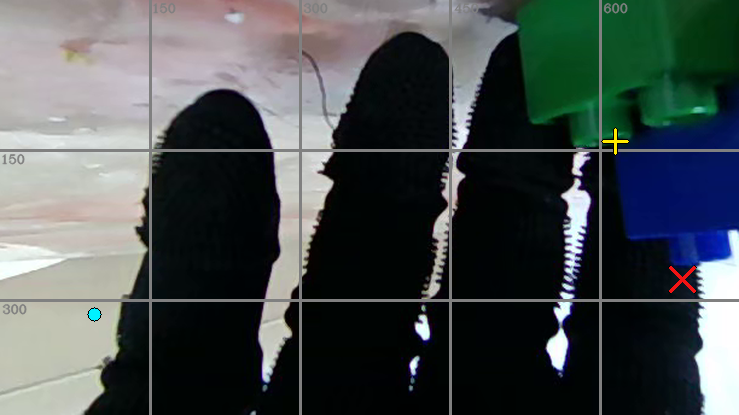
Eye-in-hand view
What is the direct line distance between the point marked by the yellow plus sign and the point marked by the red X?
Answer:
3.3 centimetres.
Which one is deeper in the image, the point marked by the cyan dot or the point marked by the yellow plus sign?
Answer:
The point marked by the cyan dot.
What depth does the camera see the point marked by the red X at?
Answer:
10.6 centimetres.
